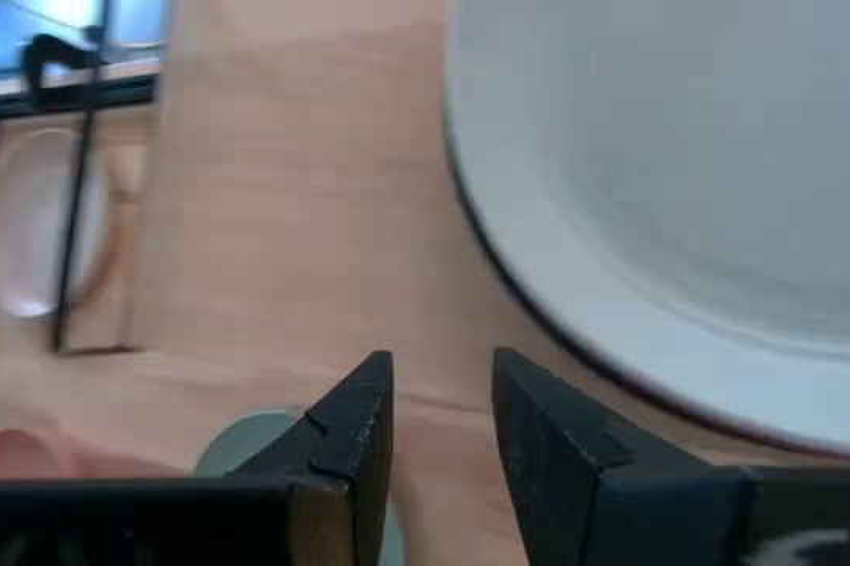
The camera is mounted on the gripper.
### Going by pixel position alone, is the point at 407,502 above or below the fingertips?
Below.

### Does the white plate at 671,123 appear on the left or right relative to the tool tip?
Right.

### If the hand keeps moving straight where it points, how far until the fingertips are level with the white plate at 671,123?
About 0.056 m.

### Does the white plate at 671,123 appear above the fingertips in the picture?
Yes.

